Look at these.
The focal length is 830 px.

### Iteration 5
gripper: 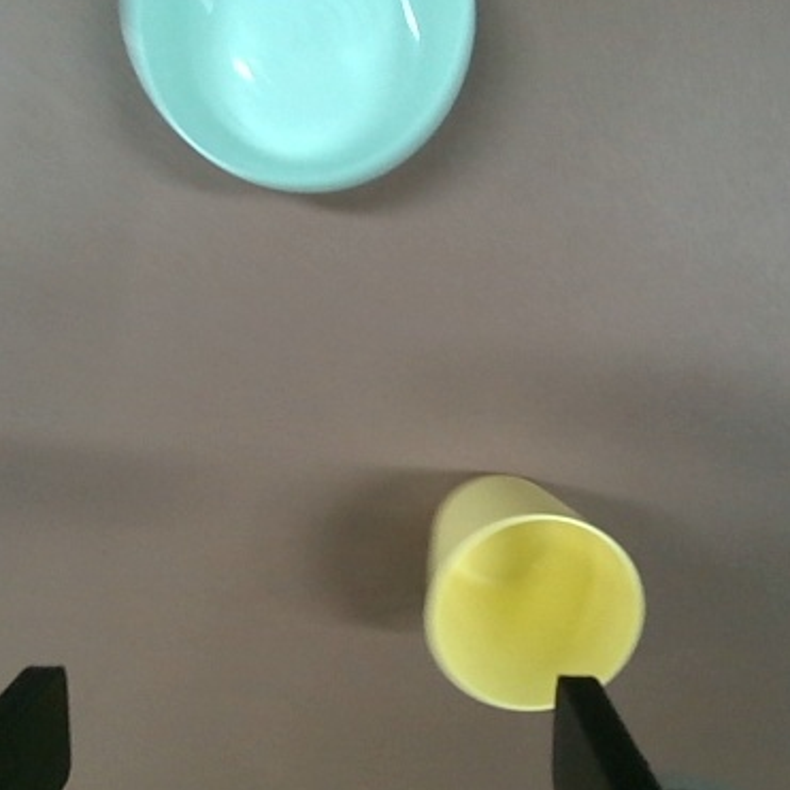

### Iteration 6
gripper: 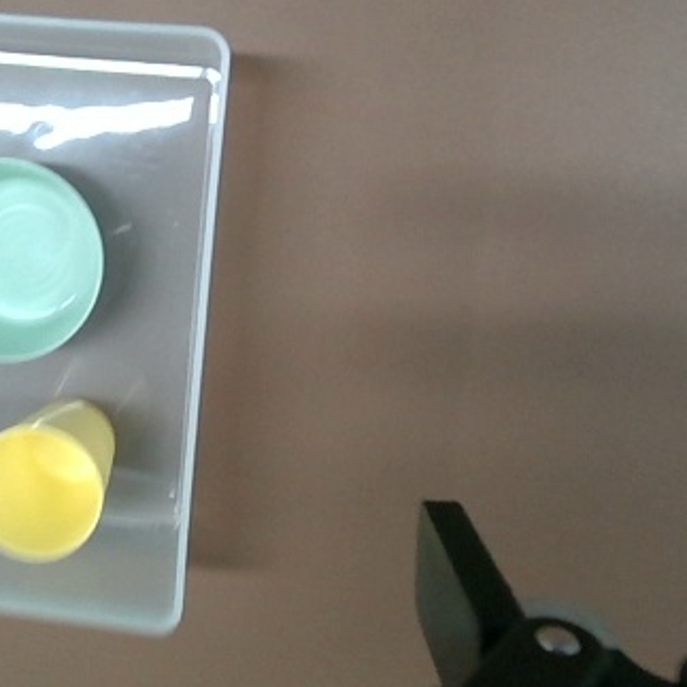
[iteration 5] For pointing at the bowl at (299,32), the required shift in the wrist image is up.
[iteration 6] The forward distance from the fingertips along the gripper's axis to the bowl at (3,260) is 0.372 m.
